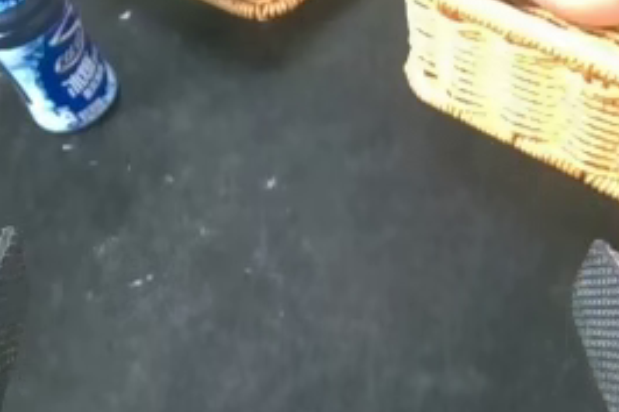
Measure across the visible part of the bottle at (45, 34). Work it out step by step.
True size ≈ 4.4 cm
Edge pixels: (1, 67), (76, 12)
Apparent size = sqrt((76 - 1)^2 + (67 - 12)^2) = 93 px
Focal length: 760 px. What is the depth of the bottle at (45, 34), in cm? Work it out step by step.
Depth = focal length * true size / apparent size = 760 * 4.4 / 93 = 36.0 cm
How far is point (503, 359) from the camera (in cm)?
27.9
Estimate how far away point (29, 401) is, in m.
0.328
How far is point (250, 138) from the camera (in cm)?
36.1
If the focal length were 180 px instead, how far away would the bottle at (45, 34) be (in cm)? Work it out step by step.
Depth = focal length * true size / apparent size = 180 * 4.4 / 93 = 8.5 cm
